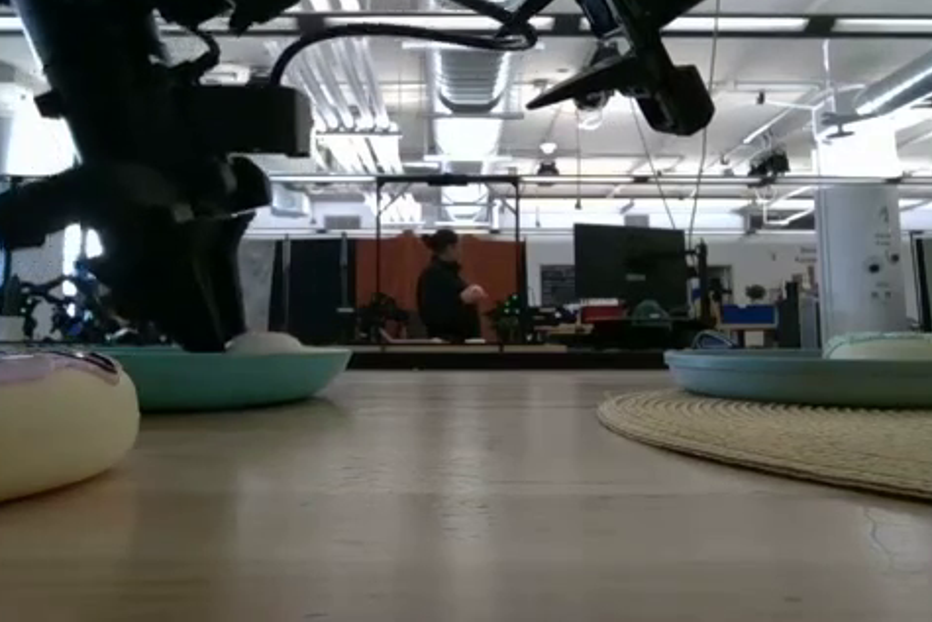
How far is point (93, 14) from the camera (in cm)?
28.3
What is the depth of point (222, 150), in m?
0.326
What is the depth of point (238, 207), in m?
0.403
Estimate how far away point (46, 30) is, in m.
0.281
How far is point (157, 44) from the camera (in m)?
0.303
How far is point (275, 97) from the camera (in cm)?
29.0
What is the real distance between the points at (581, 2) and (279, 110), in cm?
28.4
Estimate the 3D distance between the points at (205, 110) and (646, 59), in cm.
27.4
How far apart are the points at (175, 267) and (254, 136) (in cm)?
7.1
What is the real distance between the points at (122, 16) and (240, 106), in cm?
6.7
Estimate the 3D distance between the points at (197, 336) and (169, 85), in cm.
11.6
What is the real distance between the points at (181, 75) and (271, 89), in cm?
6.2
